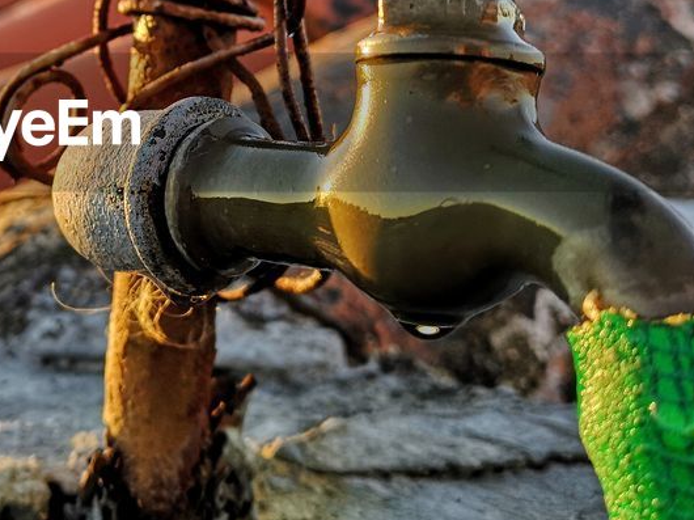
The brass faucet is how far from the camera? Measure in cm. The camera is 21.0 centimeters from the brass faucet.
